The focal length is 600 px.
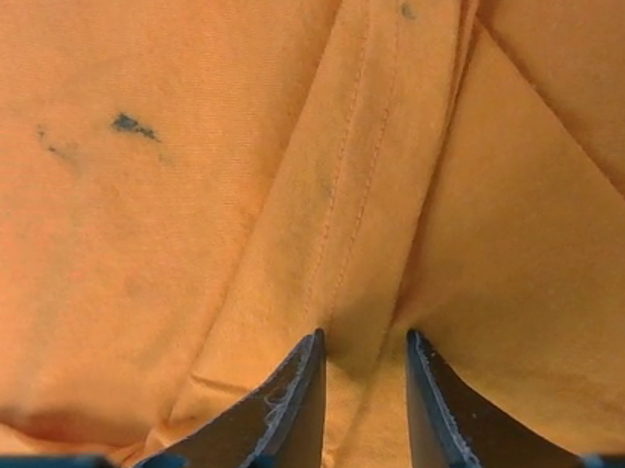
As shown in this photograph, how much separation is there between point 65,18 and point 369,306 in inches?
4.48

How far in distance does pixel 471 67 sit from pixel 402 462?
10.8 cm

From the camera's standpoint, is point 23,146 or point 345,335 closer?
point 345,335

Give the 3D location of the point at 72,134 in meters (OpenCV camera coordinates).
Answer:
(-0.070, -0.029, 0.184)

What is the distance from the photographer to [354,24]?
5.08 inches

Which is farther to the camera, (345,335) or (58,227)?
(58,227)

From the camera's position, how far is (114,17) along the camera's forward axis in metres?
0.163

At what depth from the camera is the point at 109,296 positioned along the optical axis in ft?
0.654

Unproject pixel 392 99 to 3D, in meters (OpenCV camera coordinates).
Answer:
(0.017, -0.029, 0.129)

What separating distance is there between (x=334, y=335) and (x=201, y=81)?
7.4cm

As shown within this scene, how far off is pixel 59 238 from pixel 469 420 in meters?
0.157

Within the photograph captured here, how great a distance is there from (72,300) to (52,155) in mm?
50

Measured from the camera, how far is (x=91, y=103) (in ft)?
0.578

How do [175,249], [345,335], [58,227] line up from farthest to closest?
[58,227] > [175,249] > [345,335]

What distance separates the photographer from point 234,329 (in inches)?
6.85

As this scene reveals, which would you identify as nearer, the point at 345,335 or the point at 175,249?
the point at 345,335

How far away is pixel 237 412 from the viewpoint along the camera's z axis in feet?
0.315

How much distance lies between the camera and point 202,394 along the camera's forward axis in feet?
0.624

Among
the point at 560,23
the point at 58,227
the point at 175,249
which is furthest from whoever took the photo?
the point at 58,227

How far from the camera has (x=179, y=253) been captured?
178 mm

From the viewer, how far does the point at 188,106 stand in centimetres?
16.0

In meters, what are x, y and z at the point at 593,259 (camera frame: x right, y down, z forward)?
(0.060, 0.005, 0.122)

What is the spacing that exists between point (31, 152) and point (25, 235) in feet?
0.102
